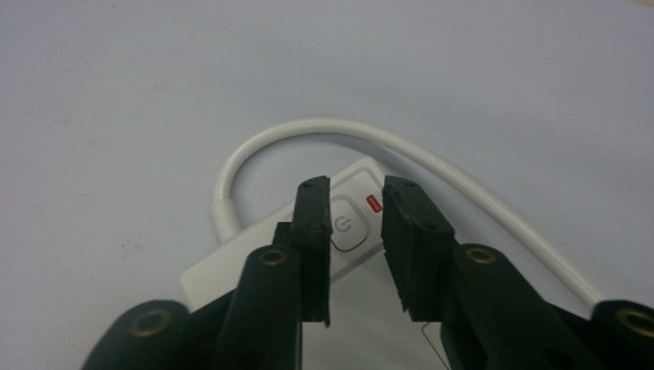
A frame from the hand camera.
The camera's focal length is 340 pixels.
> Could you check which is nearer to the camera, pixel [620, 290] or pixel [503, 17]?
pixel [620, 290]
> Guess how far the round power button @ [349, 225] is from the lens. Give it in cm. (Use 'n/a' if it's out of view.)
11.9
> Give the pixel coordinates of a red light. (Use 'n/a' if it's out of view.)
[374, 204]
